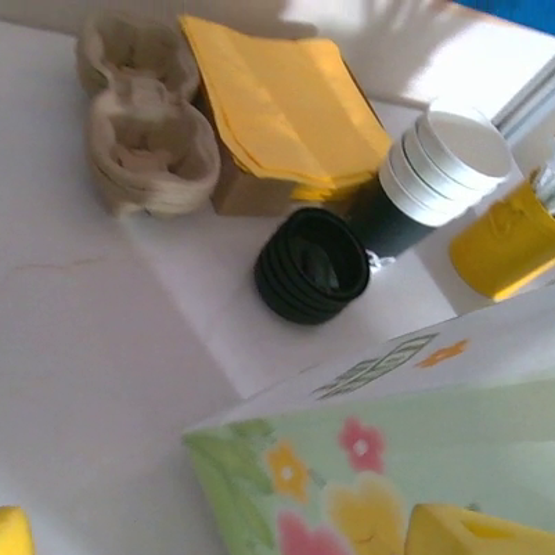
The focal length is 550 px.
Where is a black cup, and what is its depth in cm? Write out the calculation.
Pixel: (312, 269)
Edges: (268, 305), (352, 231)
Size in pixels = √((352 - 268)² + (305 - 231)²) = 112 px
Real size ≈ 10.0 cm
Depth = focal length × real size / size in pixels = 550 × 10.0 / 112 = 49.1 cm
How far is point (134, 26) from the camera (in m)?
0.50
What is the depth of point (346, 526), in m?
0.24
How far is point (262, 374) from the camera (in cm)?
45.0
